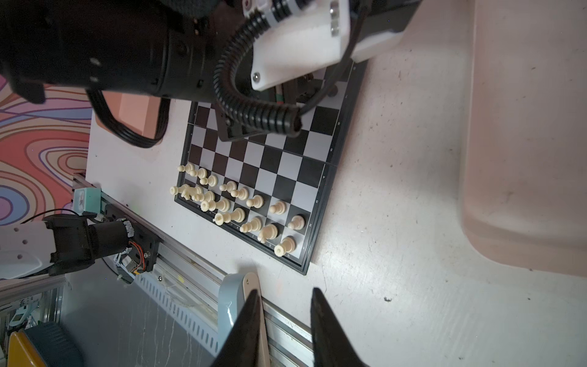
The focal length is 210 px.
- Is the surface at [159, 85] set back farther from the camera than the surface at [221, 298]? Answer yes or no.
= No
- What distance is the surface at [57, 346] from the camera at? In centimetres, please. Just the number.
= 54.3
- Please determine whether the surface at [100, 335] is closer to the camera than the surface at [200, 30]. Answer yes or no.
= No
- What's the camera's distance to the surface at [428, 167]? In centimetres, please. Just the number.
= 20.3
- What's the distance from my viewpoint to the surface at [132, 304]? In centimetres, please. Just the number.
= 44.3
